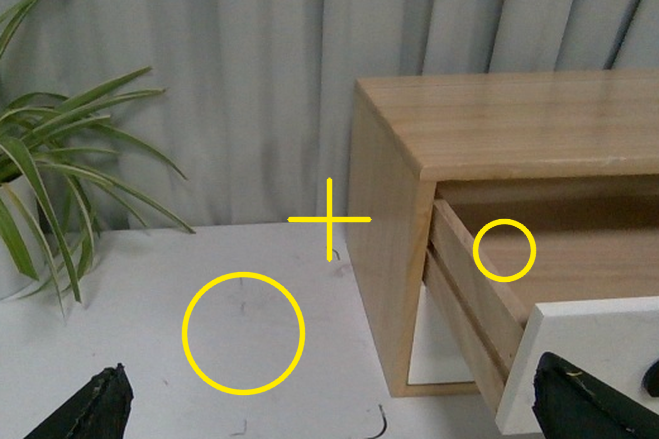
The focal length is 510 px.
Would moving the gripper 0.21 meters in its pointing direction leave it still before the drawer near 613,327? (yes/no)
No
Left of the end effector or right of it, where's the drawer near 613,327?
Right
